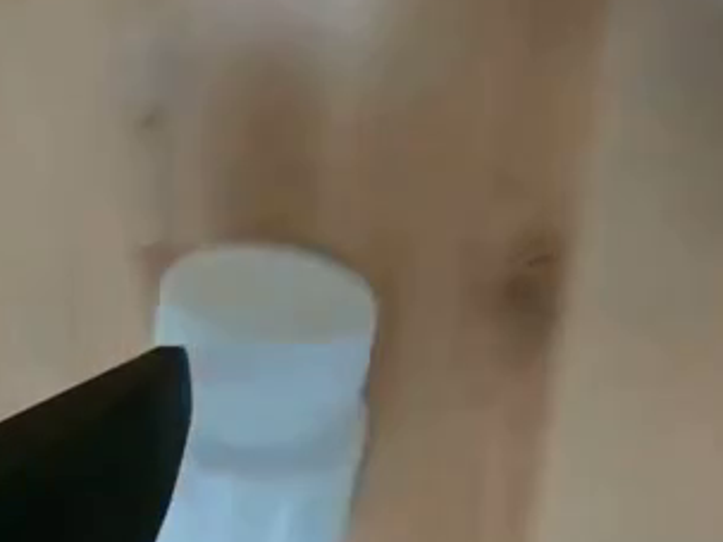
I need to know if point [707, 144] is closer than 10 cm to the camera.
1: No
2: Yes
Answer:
1
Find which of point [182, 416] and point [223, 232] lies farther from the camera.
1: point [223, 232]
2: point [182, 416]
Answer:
1
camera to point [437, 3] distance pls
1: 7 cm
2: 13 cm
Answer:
2
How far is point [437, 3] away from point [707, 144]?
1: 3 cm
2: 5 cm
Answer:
2
